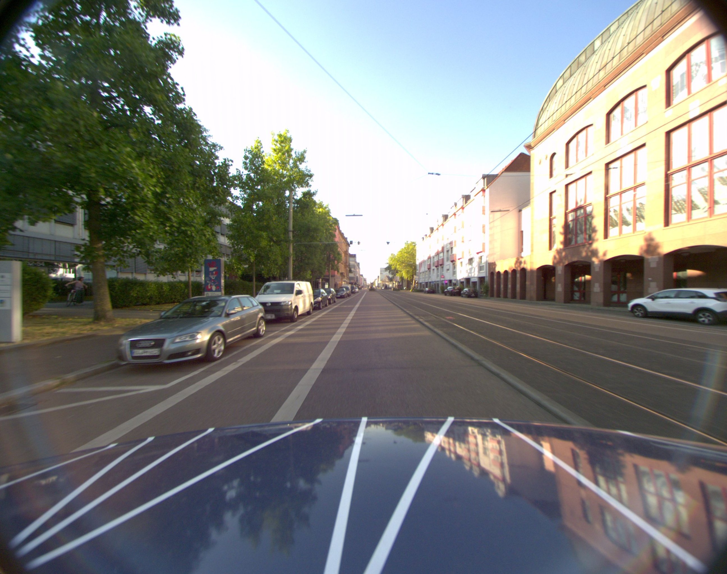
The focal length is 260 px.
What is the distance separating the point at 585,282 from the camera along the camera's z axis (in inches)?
939

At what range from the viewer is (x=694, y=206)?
532 inches

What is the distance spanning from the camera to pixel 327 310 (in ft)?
57.9

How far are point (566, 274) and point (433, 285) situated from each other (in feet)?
150

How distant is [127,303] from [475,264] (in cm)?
4132

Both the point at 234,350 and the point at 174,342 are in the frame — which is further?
the point at 234,350

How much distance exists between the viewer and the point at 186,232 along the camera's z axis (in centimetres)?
949

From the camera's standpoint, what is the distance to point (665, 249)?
572 inches

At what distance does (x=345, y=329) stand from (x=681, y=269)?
22.0 m

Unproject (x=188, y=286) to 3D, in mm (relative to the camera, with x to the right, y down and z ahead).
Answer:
(-11565, -244, 16696)

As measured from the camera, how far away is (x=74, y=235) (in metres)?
20.0

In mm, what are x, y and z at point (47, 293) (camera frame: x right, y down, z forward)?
(-13154, 137, 10593)

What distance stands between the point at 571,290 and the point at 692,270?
9.73 metres

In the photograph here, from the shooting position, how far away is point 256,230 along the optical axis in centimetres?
2064

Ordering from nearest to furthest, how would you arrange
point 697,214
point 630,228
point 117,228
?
point 117,228 < point 697,214 < point 630,228

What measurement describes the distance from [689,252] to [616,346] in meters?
11.0

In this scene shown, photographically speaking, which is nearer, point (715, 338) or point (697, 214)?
point (715, 338)

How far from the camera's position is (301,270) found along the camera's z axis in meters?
33.7

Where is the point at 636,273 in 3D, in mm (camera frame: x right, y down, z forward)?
(20256, -1250, 19023)

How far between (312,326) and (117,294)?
37.3ft

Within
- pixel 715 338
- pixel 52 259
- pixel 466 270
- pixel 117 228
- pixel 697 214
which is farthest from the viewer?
pixel 466 270

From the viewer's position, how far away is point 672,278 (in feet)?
55.6
